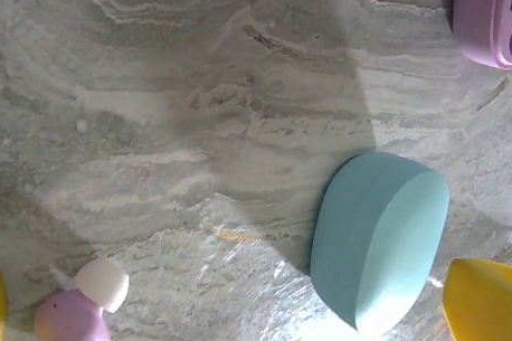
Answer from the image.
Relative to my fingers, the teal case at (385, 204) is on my right.
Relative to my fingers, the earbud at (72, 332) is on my left.
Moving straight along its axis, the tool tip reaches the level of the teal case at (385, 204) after 3.4 centimeters.
